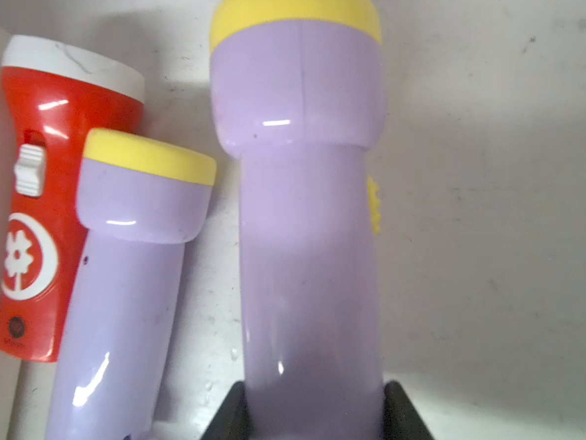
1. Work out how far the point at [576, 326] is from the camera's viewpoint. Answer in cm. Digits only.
11
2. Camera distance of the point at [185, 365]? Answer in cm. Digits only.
15
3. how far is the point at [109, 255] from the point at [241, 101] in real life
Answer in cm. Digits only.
8
